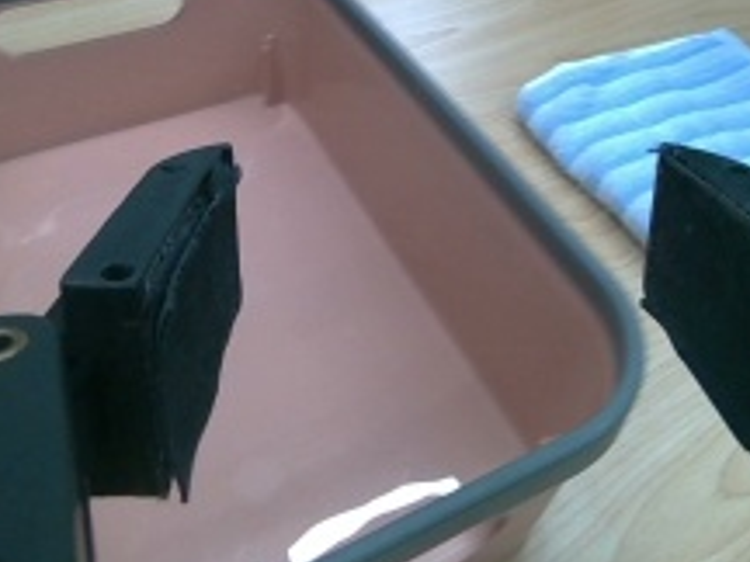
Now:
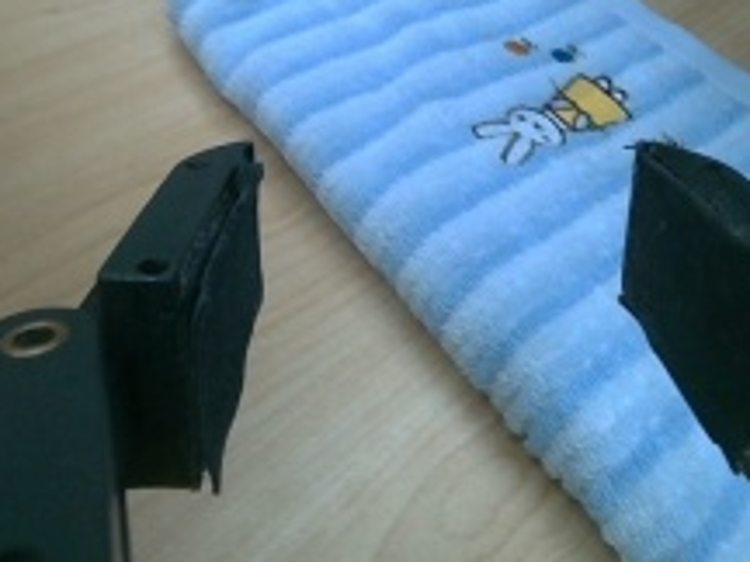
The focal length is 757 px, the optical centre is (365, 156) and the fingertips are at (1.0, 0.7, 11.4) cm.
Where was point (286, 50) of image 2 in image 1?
[617, 146]
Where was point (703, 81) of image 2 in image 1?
out of view
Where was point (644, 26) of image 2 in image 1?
out of view
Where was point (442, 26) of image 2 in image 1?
[721, 141]
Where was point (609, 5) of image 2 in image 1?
out of view
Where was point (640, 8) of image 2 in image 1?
out of view
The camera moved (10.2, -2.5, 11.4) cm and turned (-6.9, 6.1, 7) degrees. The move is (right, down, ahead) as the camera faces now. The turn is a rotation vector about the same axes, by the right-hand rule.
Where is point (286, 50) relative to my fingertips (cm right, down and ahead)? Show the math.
In image 1: (617, 146)
Lens distortion: small
Corrected for the turn = (617, 146) rotated by (6.9, -6.1, -7) degrees = (524, 31)
Shift in x = 524 - 286 = 238 px
Pixels from centre = 524 - 365 = 159 px
Depth = (focal length · move right - pixels from centre · move ahead) / shift = (757 · 10.2 - 159 · 11.4) / 238 = (7721.4 - 1812.6) / 238 = 5908.8 / 238 = 24.8 cm
Right of the camera = (x - centre x) · depth / focal length = (286 - 365) · 24.8 / 757 = -2.6 cm
Down from the camera = (y - centre y) · depth / focal length = (50 - 156) · 24.8 / 757 = -3.5 cm
Offset = (right, down, depth) - fingertips = (-2.6, -3.5, 24.8) - (1.0, 0.7, 11.4) = (-3.6, -4.2, 13.4) cm
If I closed now, would that point be between the fingertips? no
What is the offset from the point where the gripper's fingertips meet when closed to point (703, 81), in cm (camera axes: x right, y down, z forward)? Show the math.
In image 1: out of view, so can't triangulate
Depth ≈ 25.4 cm
Right of the camera = (x - centre x) · depth / focal length = (703 - 365) · 25.4 / 757 = 11.3 cm
Down from the camera = (y - centre y) · depth / focal length = (81 - 156) · 25.4 / 757 = -2.5 cm
Offset = (right, down, depth) - fingertips = (11.3, -2.5, 25.4) - (1.0, 0.7, 11.4) = (10.3, -3.2, 14.0) cm
If I closed now, would that point be between the fingertips? no
